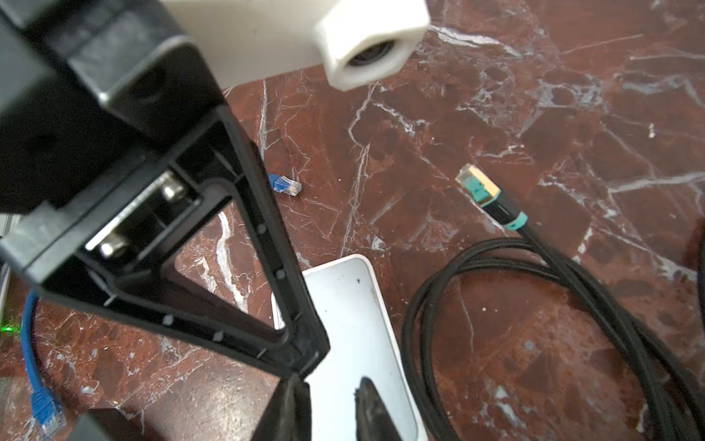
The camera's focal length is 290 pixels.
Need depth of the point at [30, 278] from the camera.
6.2 centimeters

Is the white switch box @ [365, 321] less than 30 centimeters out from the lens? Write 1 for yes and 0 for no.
1

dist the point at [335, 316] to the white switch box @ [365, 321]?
1.9 centimeters

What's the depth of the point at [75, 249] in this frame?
6.5 centimeters

